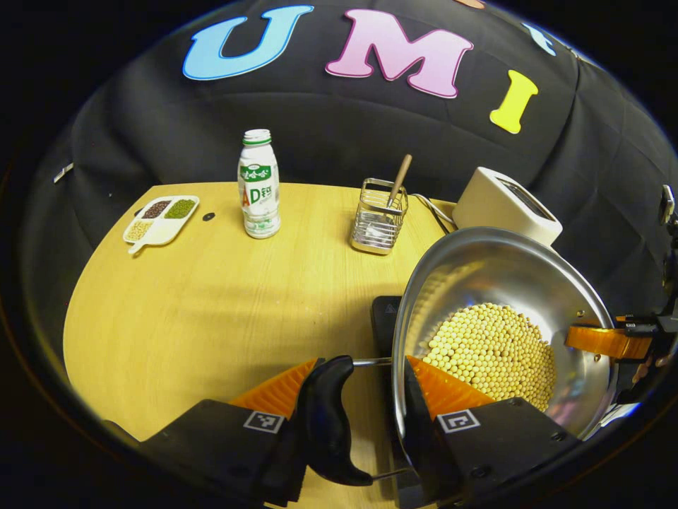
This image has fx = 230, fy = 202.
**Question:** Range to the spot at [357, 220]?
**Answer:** 359 millimeters.

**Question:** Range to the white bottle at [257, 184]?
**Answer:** 302 millimeters.

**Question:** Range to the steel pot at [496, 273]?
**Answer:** 204 millimeters.

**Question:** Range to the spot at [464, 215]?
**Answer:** 439 millimeters.

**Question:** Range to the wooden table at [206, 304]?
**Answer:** 273 millimeters.

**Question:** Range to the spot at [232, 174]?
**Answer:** 528 millimeters.

